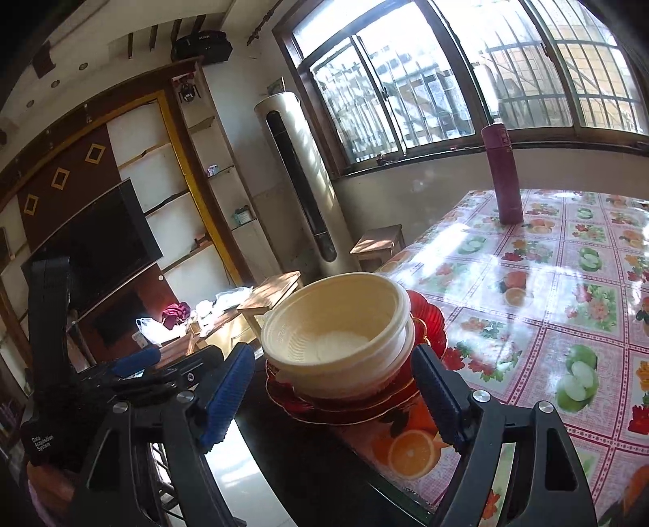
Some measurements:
Of the spot at [368, 196] and the spot at [321, 489], the camera is closer to the spot at [321, 489].
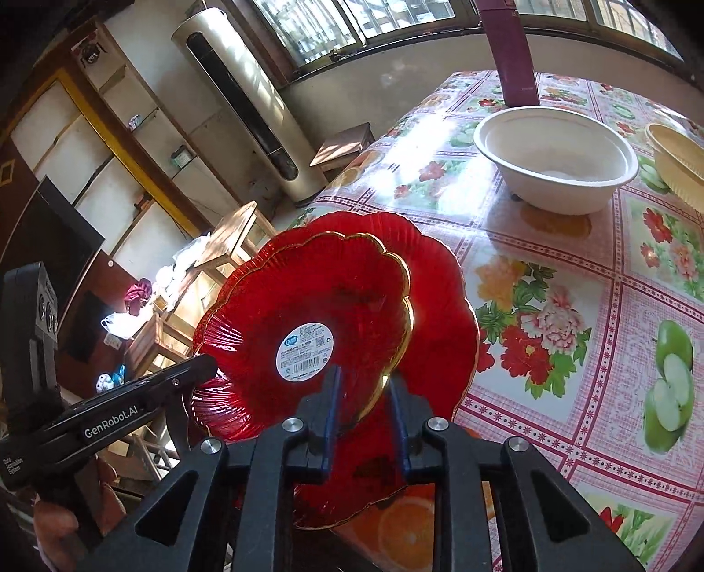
Of the spot at [414, 416] and the spot at [532, 287], the camera is closer to the spot at [414, 416].
